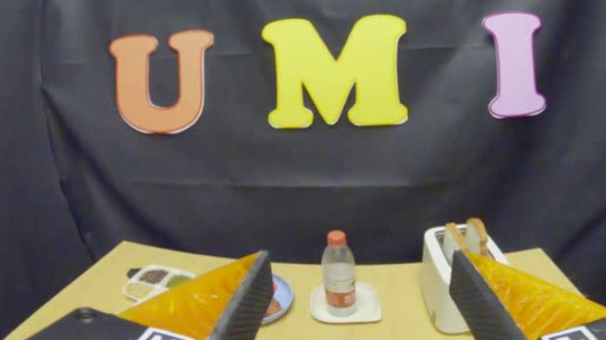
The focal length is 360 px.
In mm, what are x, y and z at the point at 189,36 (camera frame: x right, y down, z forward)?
(-312, -383, 857)

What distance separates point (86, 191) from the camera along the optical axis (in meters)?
1.021

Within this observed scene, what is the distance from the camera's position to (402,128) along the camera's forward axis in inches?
33.54

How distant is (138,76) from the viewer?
90.1cm

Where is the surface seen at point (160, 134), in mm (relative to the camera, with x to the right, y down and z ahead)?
(-394, -94, 938)

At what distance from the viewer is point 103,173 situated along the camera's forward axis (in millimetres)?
986

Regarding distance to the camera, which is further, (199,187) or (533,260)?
(199,187)

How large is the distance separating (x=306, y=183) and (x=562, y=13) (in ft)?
2.826

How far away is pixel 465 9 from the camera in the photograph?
2.425 ft

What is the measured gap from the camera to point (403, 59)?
804 millimetres

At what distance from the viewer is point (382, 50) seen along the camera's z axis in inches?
31.71

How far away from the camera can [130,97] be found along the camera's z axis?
920mm

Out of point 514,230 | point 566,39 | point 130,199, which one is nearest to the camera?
point 566,39

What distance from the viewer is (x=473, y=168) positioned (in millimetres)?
851

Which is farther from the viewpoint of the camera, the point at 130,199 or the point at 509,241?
the point at 130,199

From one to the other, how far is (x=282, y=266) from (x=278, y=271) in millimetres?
22

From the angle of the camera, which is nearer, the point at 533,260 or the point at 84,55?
the point at 533,260

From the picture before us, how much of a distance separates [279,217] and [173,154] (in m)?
0.345

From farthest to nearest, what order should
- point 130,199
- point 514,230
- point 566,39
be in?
point 130,199 > point 514,230 > point 566,39

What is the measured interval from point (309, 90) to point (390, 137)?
23.8 cm

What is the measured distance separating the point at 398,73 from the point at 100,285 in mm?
957

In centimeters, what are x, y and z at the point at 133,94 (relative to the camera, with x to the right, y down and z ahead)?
(-48.4, -21.5, 91.6)

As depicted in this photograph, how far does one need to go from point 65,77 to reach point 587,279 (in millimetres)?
1811
